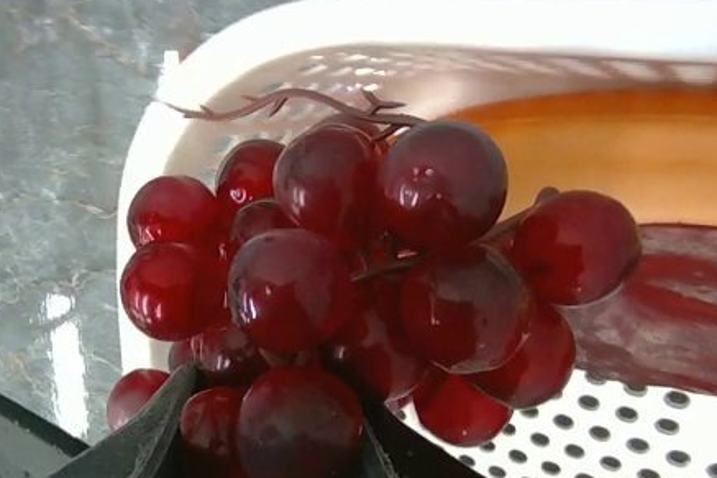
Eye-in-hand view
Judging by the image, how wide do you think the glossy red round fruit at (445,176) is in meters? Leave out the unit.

0.024

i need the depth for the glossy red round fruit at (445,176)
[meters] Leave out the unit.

0.116

